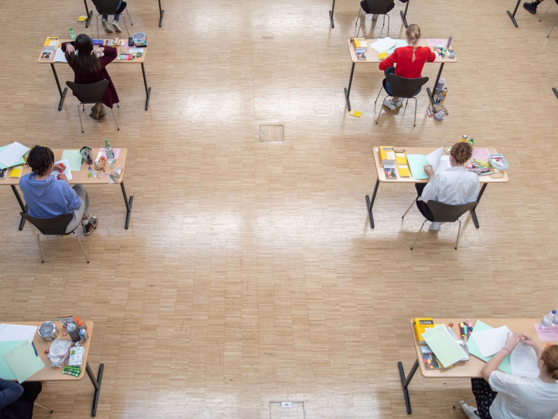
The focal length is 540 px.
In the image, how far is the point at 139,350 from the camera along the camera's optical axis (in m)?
5.94

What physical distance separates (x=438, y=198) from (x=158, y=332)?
3614 millimetres

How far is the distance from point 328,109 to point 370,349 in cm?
415

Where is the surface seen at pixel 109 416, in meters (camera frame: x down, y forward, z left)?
(2.14, 5.46, 1.75)

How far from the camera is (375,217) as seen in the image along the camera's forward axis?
7.33 meters

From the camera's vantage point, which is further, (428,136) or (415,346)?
(428,136)

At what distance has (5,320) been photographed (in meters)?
6.16

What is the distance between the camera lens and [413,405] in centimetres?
569

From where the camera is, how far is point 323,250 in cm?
694

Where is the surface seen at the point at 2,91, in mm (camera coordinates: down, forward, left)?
(-1963, 8765, 4619)

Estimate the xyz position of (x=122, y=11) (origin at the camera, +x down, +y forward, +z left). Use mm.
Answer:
(-3675, 9879, 2925)

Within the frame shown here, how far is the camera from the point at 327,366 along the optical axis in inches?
233

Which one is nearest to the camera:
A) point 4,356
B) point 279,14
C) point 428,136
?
point 4,356

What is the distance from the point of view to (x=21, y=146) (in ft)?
22.2

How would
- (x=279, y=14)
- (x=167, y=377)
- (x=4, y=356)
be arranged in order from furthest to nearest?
(x=279, y=14) > (x=167, y=377) > (x=4, y=356)

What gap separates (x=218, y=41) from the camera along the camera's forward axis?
32.3 ft

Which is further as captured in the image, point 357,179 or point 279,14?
point 279,14

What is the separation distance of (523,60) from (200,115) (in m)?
5.88

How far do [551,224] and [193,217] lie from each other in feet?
15.8

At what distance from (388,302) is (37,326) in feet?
12.8

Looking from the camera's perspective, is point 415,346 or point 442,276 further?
point 442,276

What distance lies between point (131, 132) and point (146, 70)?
1.60 m

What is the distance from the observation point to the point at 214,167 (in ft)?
25.6
